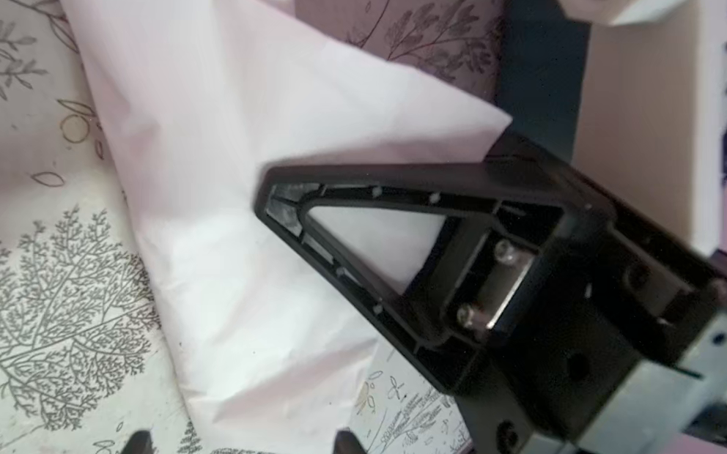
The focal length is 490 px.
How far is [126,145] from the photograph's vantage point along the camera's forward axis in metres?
0.12

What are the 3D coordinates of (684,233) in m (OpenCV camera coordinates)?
(0.076, 0.000, 0.145)

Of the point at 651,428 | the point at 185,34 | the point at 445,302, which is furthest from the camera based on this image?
the point at 445,302

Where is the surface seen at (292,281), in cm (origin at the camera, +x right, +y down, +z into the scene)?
(-2.5, 1.7, 16.3)

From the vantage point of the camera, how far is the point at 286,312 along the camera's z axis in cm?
16.7

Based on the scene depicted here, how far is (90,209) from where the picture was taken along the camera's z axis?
0.12m

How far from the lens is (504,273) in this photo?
148 mm

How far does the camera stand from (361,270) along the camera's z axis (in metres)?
0.15

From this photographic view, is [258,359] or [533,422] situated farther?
[258,359]

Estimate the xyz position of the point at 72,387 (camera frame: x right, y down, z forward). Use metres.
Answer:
(-0.086, 0.045, 0.134)

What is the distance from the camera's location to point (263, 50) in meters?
0.12

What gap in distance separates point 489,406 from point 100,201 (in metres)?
0.12

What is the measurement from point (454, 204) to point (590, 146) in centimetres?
5.4

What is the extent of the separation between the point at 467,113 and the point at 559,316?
0.05m

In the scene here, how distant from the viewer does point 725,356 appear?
0.13m

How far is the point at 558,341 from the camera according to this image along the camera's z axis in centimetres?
14.4

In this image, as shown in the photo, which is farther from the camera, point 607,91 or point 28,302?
point 607,91

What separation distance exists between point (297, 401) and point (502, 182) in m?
0.10

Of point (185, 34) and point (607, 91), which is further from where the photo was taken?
point (607, 91)

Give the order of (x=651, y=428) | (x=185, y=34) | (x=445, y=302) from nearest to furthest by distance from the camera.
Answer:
(x=185, y=34), (x=651, y=428), (x=445, y=302)

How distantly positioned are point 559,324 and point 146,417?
0.13 metres

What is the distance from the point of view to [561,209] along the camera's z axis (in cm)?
13.8

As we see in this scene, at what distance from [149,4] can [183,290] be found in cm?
7.9
